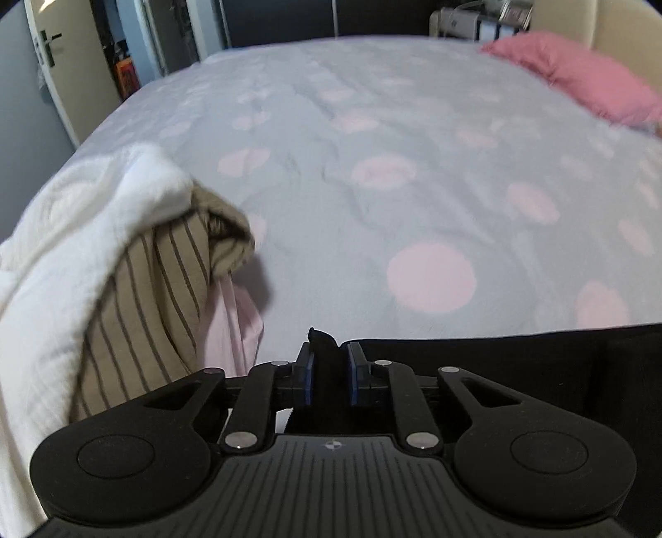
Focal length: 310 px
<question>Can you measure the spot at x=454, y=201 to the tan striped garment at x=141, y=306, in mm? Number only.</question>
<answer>284</answer>
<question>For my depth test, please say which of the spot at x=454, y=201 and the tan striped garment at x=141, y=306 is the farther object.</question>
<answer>spot at x=454, y=201</answer>
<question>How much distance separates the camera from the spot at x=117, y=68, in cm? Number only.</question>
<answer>219.8</answer>
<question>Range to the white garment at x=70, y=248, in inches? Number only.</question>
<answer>4.8</answer>
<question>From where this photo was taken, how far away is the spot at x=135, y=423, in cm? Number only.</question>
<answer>5.7</answer>
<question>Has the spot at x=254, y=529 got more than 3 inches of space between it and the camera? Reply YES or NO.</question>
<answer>NO</answer>
